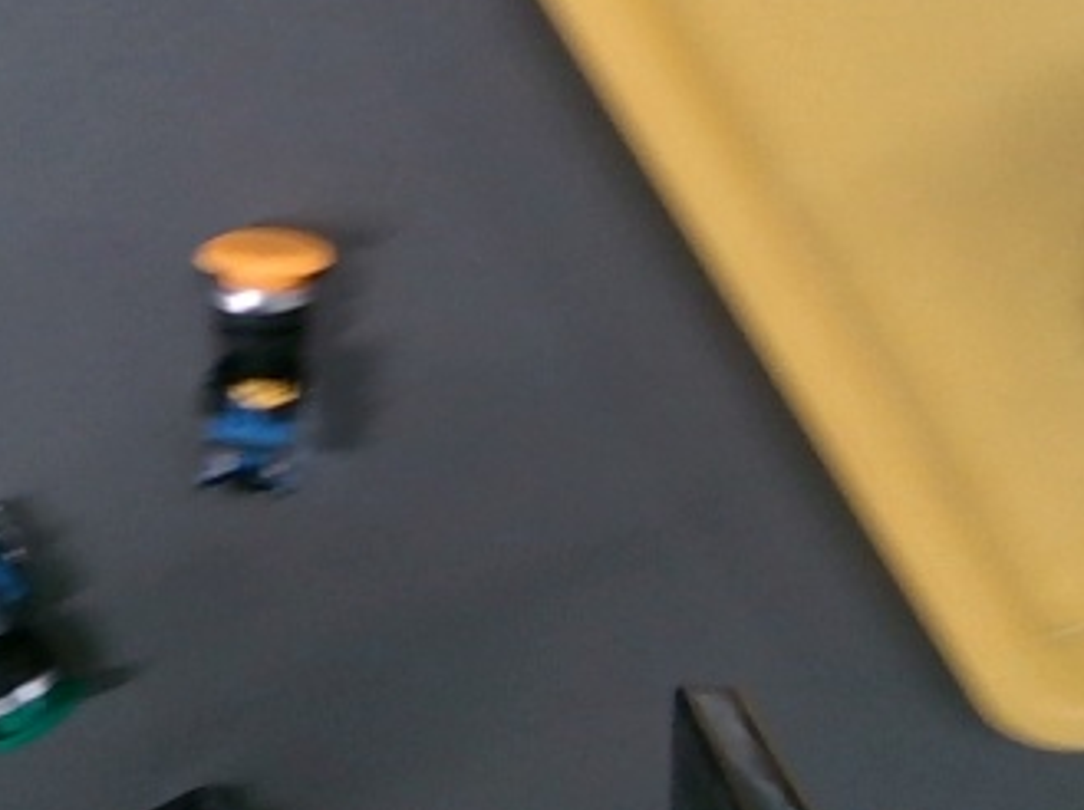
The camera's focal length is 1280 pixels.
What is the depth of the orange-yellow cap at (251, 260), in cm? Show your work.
Actual size ≈ 4.3 cm
Opposite edges: (196, 260), (334, 260)
Apparent size = 334 - 196 = 138 px
Distance from the camera = focal length · actual size / apparent size = 1280 · 4.3 / 138 = 39.9 cm
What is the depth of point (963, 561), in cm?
39.4
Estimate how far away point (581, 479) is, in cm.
42.3
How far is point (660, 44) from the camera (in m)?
0.377
